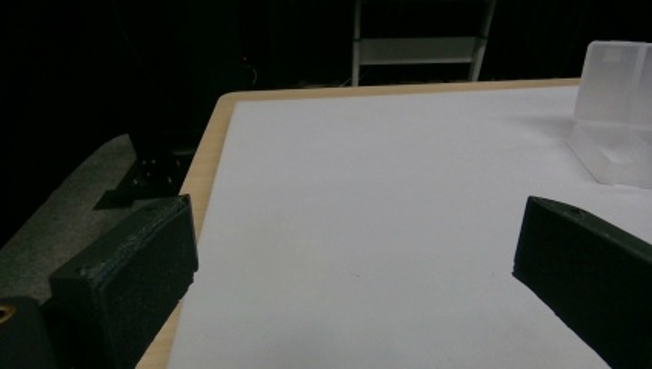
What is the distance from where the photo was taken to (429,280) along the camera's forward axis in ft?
0.630

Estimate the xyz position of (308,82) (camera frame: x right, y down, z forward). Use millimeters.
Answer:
(-108, -622, 2022)

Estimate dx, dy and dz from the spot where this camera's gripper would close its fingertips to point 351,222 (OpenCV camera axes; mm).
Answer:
(8, 19, 122)

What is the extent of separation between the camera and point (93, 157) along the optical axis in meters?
1.596

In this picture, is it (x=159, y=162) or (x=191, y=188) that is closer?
(x=191, y=188)

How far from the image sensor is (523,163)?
0.290m

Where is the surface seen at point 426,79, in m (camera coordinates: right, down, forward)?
(0.655, -0.689, 2.172)

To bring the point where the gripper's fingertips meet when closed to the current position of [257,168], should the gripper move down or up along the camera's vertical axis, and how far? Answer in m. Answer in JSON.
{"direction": "up", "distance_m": 0.022}

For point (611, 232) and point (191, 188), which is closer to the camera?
point (611, 232)

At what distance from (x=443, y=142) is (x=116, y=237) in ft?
1.001

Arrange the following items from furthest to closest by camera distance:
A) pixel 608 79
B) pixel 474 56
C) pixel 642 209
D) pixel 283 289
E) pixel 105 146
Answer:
pixel 474 56, pixel 105 146, pixel 608 79, pixel 642 209, pixel 283 289

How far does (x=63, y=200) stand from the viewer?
1.326 meters

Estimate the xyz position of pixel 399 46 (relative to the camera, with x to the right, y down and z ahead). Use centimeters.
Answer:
(40.1, -76.0, 183.4)

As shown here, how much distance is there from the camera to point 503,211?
0.240 metres

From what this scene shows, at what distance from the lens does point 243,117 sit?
0.383m

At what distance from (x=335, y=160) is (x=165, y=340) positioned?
0.189 meters

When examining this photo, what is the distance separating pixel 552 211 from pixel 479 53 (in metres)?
2.034

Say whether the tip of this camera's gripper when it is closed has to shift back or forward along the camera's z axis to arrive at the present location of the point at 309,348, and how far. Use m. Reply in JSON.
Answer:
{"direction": "forward", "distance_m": 0.048}

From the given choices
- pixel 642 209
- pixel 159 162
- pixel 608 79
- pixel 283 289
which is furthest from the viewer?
pixel 159 162

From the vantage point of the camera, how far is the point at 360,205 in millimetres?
250

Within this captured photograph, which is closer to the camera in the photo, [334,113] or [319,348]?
[319,348]

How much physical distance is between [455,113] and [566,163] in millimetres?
126

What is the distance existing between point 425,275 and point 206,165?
0.226 meters

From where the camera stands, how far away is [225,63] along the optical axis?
4.106 ft

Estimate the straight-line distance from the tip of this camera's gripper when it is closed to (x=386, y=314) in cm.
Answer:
9.0

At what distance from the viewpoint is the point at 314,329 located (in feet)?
0.556

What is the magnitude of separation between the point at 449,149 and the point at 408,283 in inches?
6.46
